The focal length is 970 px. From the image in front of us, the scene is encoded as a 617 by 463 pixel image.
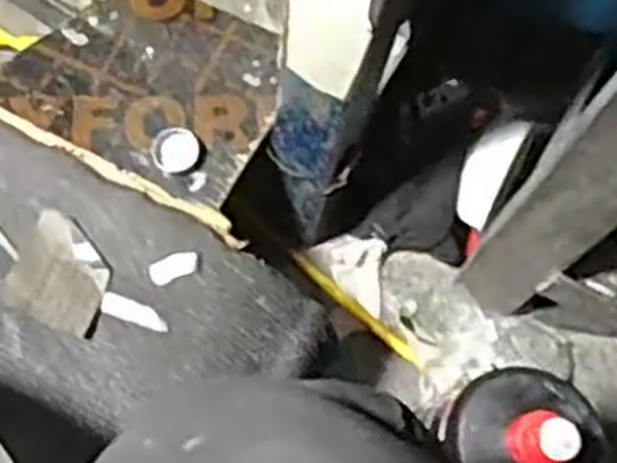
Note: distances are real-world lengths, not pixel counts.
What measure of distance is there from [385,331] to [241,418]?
1.716ft

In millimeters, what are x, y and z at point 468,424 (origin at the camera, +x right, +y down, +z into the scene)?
(81, 100, 540)

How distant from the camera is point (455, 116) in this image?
29.34 inches

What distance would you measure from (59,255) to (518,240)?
0.291 metres

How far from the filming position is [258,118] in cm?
64.3

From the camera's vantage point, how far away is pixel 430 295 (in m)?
0.801

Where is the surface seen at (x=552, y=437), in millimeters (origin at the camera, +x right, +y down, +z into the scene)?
(115, 98, 499)

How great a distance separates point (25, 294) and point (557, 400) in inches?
11.96

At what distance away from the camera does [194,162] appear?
0.625m

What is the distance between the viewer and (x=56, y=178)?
0.600 metres

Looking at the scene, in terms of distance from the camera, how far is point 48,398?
0.558 meters

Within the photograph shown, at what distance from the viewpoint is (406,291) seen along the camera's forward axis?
0.802 m

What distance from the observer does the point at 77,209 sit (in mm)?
595

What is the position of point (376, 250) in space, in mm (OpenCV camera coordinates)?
(52, 14, 796)

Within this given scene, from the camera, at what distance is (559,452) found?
19.63 inches

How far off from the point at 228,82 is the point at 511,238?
210 millimetres
